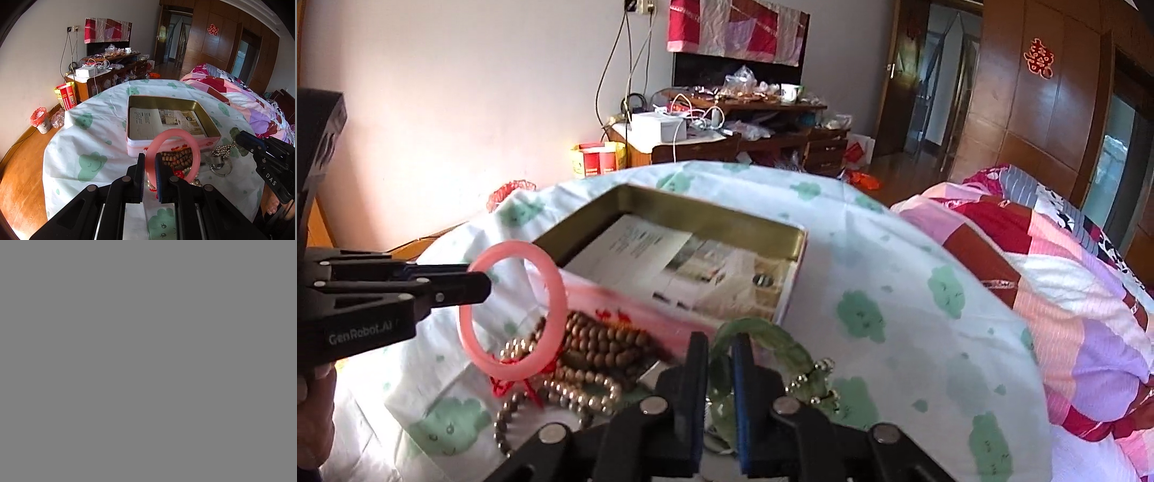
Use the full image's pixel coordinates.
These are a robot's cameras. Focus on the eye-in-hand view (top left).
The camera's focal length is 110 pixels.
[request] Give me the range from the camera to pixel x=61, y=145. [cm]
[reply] 17.4
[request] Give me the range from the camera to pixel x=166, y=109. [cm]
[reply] 32.4
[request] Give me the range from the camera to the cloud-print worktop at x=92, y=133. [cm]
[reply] 21.5
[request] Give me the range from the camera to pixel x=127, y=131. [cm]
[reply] 18.3
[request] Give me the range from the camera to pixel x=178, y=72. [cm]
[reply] 315.3
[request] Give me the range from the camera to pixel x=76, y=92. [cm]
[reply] 111.0
